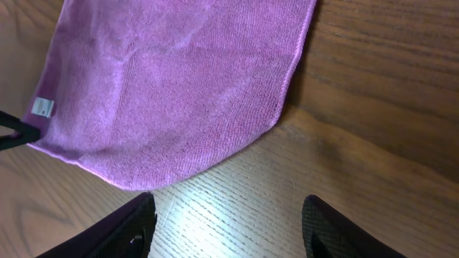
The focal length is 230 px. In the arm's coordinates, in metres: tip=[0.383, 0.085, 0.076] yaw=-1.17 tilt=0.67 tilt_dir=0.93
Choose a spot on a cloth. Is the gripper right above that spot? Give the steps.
Cloth: pixel (172, 93)
Spot straight below the gripper: (270, 189)
Offset right in the picture ≈ -0.089 m
Offset up in the picture ≈ 0.083 m
Picture right, in the arm's axes = (cos(yaw), sin(yaw)) = (cos(-1.17), sin(-1.17)) = (0.390, -0.921)
Picture up, in the arm's axes = (-sin(yaw), cos(yaw)) = (0.921, 0.390)
Move = offset right × picture right + offset up × picture up = -0.089 × (0.390, -0.921) + 0.083 × (0.921, 0.390) = (0.042, 0.114) m
New position = tip + move = (0.383, 0.085) + (0.042, 0.114) = (0.425, 0.199) m
Length of the move = √(0.042² + 0.114²) = 0.121 m
Lined up (within 0.02 m)? 0.121 ≥ 0.02, so no
